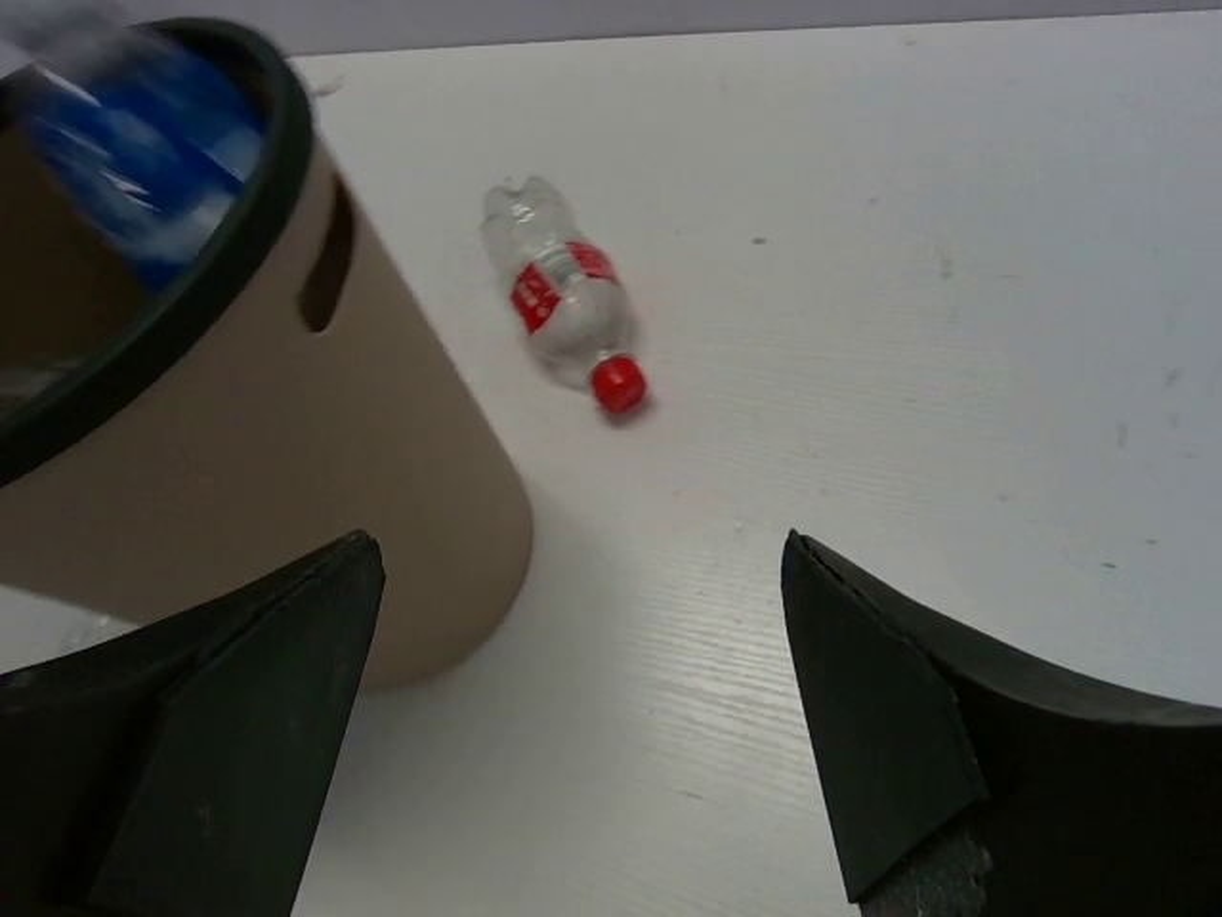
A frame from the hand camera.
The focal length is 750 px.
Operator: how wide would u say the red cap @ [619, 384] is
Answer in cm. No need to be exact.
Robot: 3 centimetres
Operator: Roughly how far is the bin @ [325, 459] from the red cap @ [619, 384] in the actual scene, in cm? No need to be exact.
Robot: 20 centimetres
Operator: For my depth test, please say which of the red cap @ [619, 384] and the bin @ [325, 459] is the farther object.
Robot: the red cap
